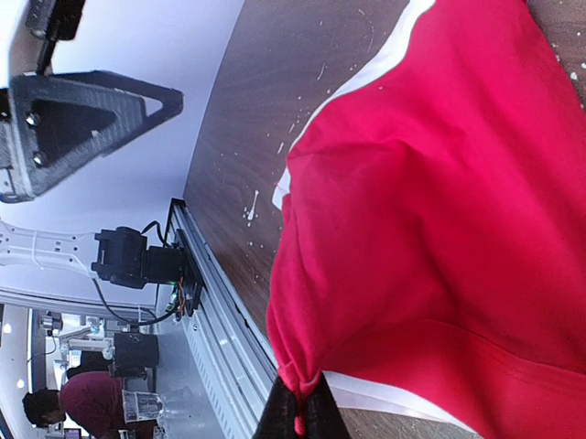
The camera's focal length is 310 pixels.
- From the viewpoint of this shot, is the spot at (564,156) under 3.8 cm away?
- no
- Determine whether the spot at (211,208) is positioned at a distance of less than 18 cm from the camera.
- no
- I want the one farther from the camera, the spot at (262,137) or the spot at (503,297).
- the spot at (262,137)
- Estimate the distance from the camera to the spot at (179,141).
- 58.5 cm
- Estimate depth: the spot at (473,350).
- 10.1 cm
